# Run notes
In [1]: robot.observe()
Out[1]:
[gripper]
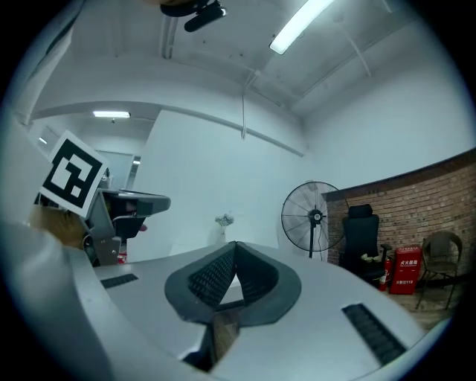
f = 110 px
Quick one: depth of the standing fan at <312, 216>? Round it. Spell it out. One hundred nine centimetres
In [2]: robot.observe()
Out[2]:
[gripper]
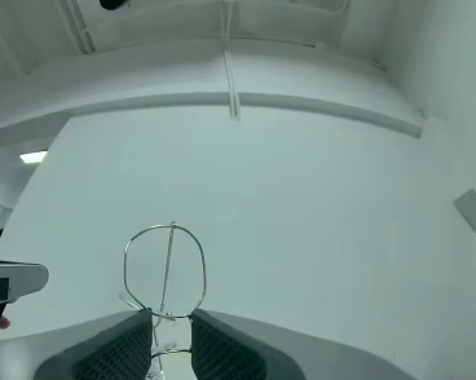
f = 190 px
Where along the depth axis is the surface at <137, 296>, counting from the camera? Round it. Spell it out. Forty-five centimetres
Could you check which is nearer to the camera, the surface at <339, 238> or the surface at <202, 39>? The surface at <339, 238>
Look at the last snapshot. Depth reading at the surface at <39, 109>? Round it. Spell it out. Eighty-nine centimetres
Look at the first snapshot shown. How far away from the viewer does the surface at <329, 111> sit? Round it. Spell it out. One hundred forty-seven centimetres
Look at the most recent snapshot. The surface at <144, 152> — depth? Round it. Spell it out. Seventy-seven centimetres
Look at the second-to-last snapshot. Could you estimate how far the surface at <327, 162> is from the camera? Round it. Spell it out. One hundred fifty-eight centimetres
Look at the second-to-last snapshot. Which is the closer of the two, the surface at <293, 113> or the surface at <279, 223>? The surface at <279, 223>
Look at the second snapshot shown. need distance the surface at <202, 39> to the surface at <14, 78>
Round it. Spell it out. Two hundred fifty-three centimetres
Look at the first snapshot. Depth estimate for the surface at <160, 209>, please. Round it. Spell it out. Seventeen centimetres
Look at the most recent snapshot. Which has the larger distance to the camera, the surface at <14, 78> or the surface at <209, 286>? The surface at <14, 78>
